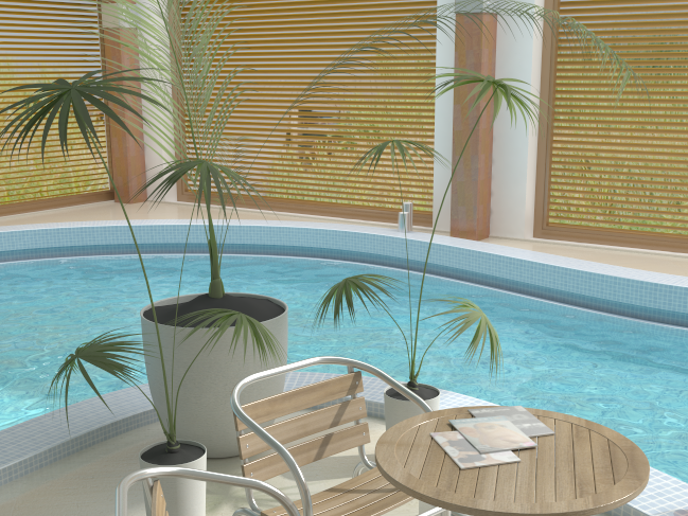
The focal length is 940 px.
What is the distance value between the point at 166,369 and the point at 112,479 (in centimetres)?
52

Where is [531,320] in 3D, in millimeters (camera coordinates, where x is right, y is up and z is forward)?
(1492, -499, 7465)

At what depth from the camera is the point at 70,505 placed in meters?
3.71

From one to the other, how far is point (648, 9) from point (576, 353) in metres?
3.98

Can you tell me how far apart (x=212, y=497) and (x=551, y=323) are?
13.8 ft

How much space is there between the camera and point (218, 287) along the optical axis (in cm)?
417

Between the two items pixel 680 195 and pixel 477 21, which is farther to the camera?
pixel 680 195

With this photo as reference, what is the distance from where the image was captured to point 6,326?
289 inches

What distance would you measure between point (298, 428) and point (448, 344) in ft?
12.7

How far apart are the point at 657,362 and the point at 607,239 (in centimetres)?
302

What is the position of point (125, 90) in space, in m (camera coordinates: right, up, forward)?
(-0.66, 0.51, 2.89)

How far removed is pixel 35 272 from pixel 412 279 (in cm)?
374

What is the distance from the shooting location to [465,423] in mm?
2607

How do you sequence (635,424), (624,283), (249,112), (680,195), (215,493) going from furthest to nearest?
(680,195) > (249,112) > (624,283) > (635,424) > (215,493)

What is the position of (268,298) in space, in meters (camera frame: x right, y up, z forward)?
(-0.36, -0.19, 4.45)

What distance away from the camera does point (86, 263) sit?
9.78 m

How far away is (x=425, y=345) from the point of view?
6.78 metres

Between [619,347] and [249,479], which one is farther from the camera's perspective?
[619,347]

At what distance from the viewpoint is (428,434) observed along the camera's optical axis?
8.37ft

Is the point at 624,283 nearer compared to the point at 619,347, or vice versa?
the point at 619,347

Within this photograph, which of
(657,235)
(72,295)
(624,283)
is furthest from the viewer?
(657,235)

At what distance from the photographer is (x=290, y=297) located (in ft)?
27.2

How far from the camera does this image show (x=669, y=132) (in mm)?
9016
